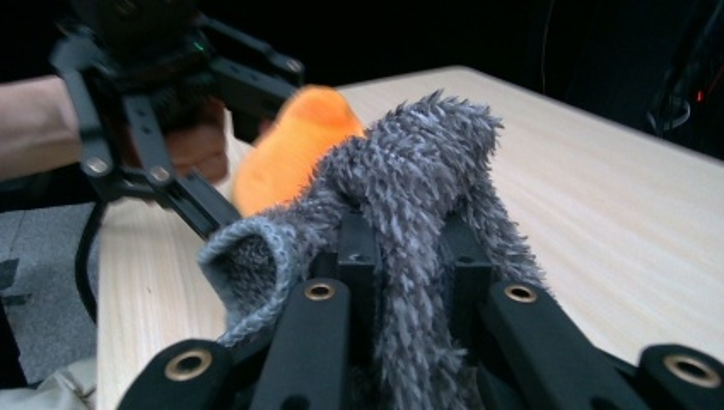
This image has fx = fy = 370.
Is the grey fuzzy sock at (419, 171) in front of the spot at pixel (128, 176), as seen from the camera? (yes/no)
Yes.
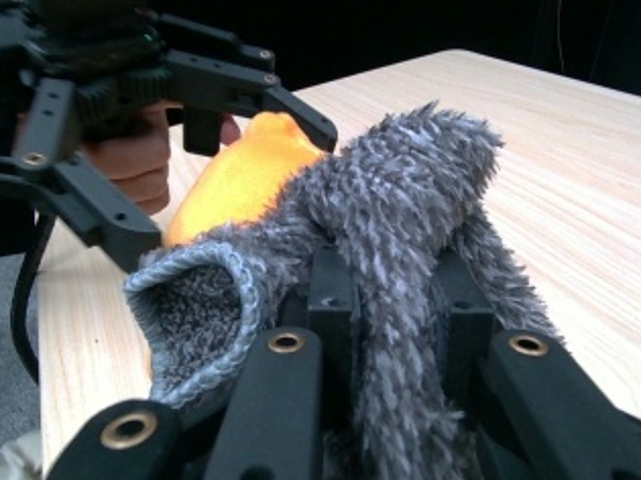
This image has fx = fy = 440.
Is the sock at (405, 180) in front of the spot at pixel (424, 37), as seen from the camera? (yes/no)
Yes.
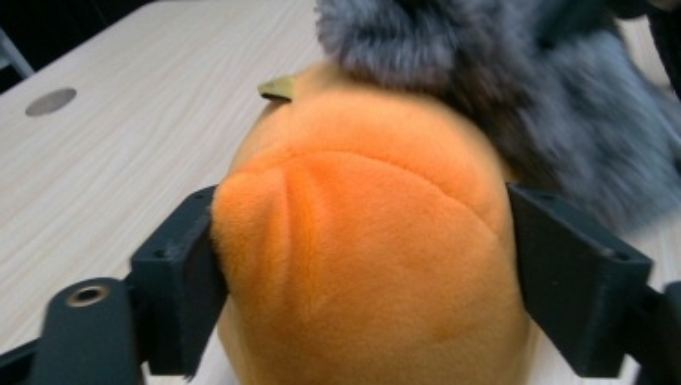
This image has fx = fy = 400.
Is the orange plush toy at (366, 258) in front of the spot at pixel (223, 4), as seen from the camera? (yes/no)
Yes.
